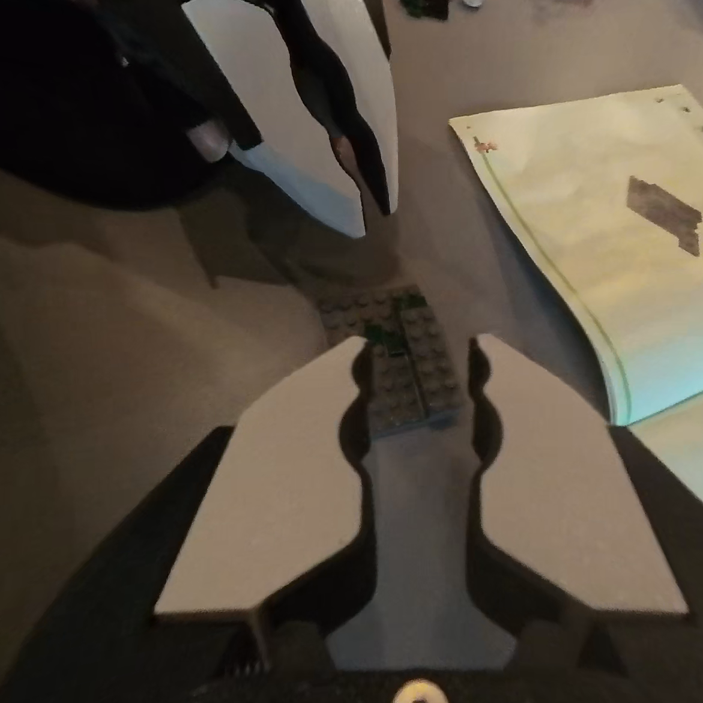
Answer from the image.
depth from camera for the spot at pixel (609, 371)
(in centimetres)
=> about 19.7 centimetres
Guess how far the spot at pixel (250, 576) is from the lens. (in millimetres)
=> about 68 millimetres
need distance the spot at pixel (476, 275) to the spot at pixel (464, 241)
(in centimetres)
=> about 2.0 centimetres
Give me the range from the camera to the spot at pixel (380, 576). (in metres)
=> about 0.181 metres
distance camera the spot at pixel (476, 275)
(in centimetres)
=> about 23.5 centimetres
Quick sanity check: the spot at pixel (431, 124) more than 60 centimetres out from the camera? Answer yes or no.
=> no
